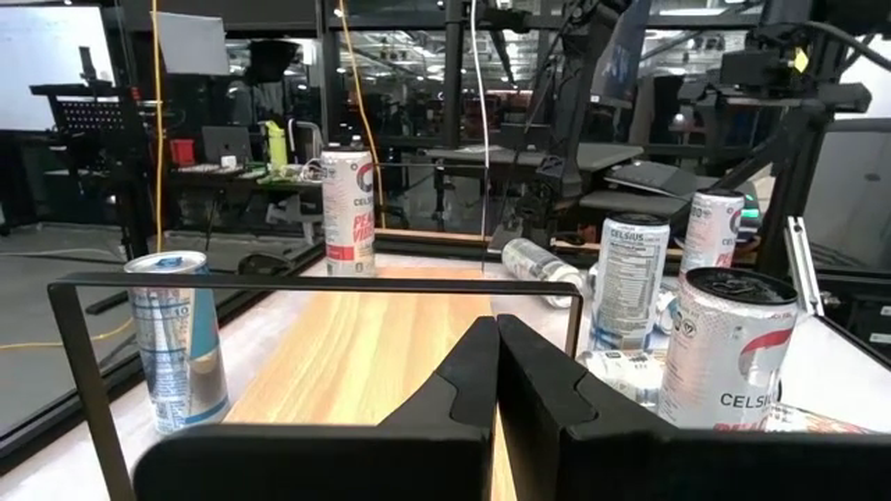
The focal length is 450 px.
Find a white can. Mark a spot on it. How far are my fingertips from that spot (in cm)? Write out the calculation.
Where the fingertips would meet: at (491, 333), depth ≈ 11.0 cm
White can: at (348, 176), depth ≈ 48.7 cm
Ahead = object depth - fingertip depth = 48.7 - 11.0 = 37.7 cm
Right of the fingertips ≈ -11.9 cm
Down from the fingertips ≈ -10.4 cm
Total distance = sqrt(ahead^2 + right^2 + down^2) = sqrt(37.7^2 + (-11.9)^2 + (-10.4)^2) = 40.9 cm
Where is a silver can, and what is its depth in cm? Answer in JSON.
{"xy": [635, 231], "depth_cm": 38.0}
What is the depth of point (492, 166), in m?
1.098
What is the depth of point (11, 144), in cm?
342.9
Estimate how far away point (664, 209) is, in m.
0.926
